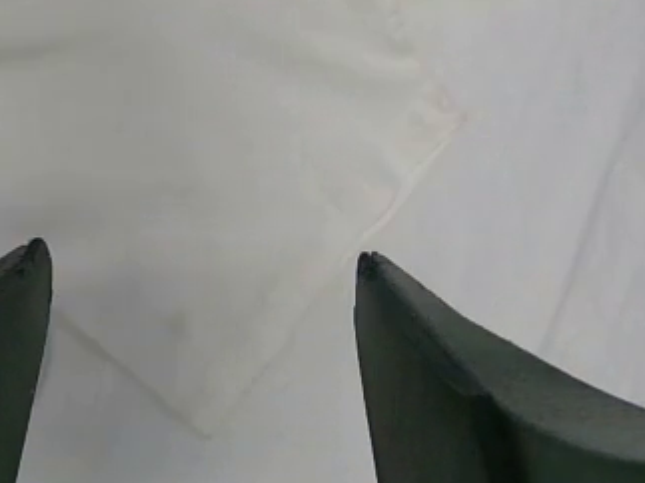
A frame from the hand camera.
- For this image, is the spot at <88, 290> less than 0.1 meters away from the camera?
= no
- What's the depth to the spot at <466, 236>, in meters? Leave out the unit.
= 0.382
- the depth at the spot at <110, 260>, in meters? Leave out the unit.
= 0.291
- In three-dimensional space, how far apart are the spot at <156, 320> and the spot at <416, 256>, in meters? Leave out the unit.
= 0.127
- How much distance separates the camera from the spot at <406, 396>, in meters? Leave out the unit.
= 0.111
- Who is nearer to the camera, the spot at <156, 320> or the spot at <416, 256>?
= spot at <156, 320>
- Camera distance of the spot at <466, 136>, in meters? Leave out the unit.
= 0.378
